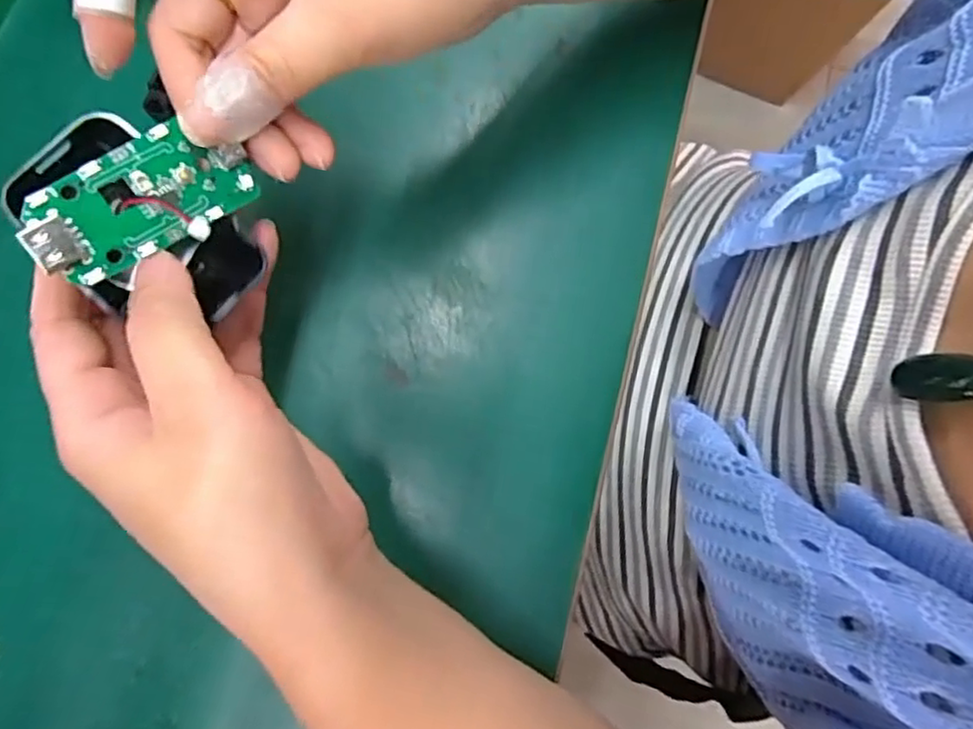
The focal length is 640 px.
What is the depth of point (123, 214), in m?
0.182
